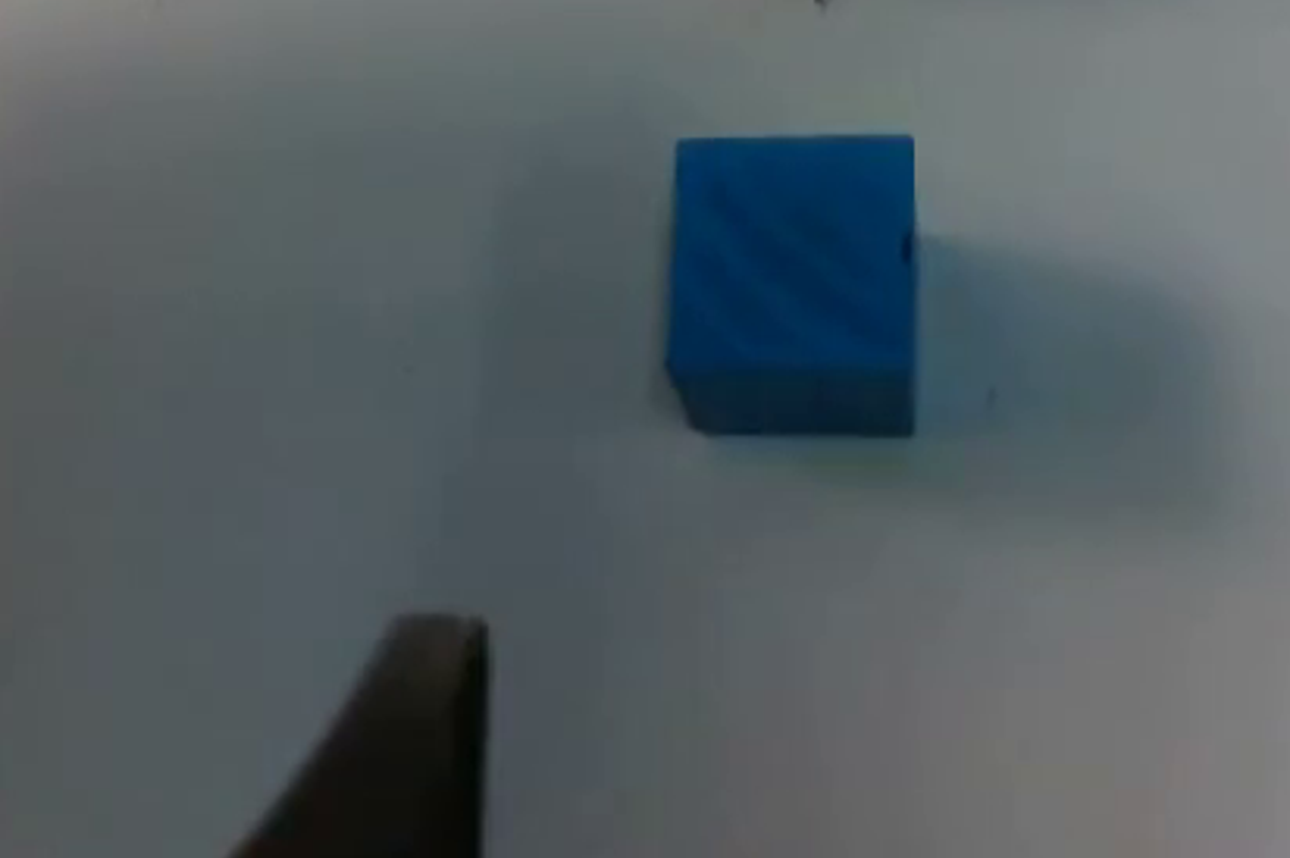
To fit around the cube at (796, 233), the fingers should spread 5 cm.
